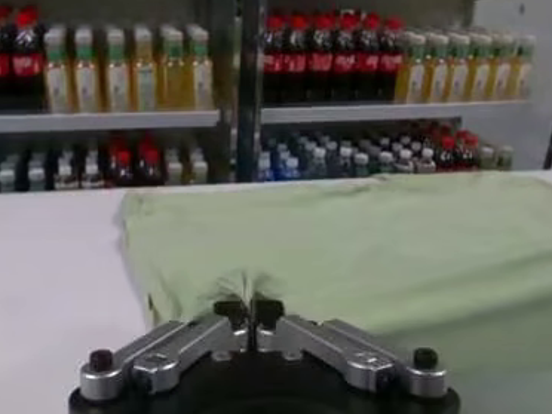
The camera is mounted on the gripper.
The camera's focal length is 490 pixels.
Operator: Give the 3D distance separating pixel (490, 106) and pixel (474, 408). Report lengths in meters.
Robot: 1.377 m
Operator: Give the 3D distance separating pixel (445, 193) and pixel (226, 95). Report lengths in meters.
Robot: 0.731 m
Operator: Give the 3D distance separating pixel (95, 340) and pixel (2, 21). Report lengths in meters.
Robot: 1.039 m
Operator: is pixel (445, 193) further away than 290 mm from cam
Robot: yes
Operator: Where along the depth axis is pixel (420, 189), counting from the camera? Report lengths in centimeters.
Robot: 60.2 cm
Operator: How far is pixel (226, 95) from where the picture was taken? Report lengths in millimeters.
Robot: 1199 mm
